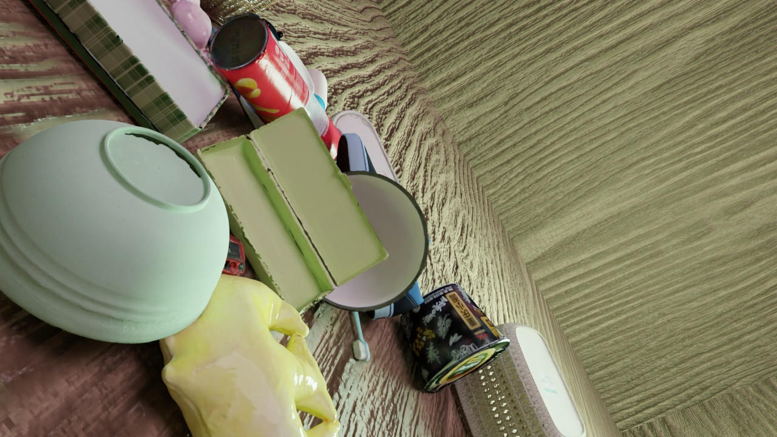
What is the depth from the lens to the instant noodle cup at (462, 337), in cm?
79.7
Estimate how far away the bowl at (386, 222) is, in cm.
63.5
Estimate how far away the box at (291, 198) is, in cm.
56.9
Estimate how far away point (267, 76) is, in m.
0.626
